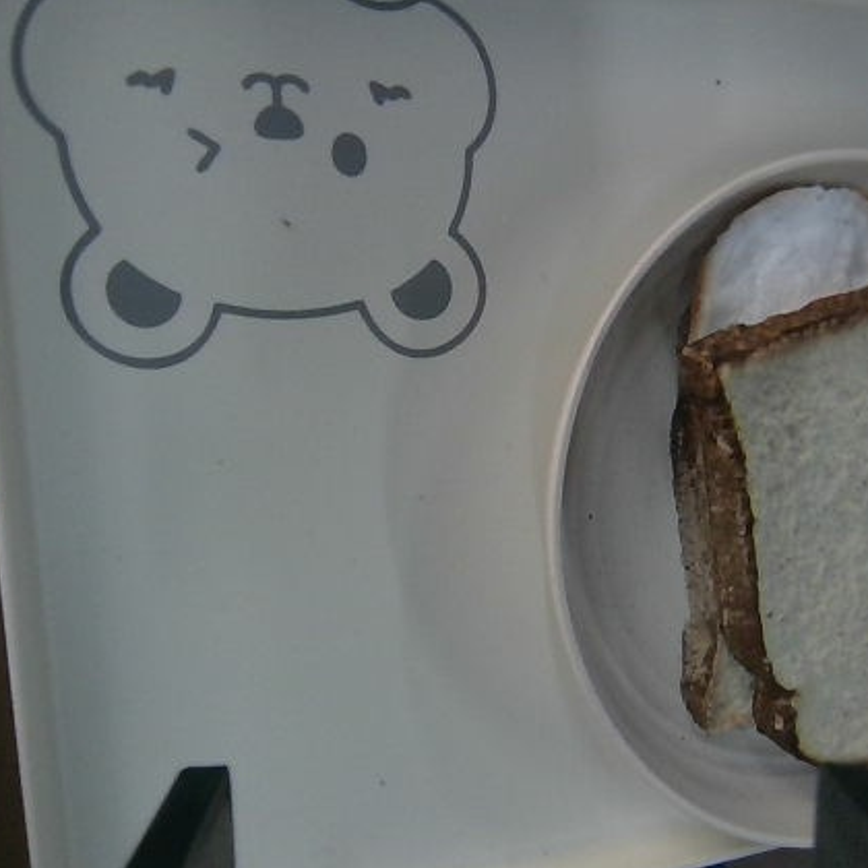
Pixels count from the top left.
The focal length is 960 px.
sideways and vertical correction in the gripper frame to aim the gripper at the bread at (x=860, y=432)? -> Right: 3.7 in; up: 2.0 in
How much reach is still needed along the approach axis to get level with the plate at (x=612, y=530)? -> Around 4.3 in
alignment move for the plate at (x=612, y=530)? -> Right: 1.3 in; up: 0.9 in
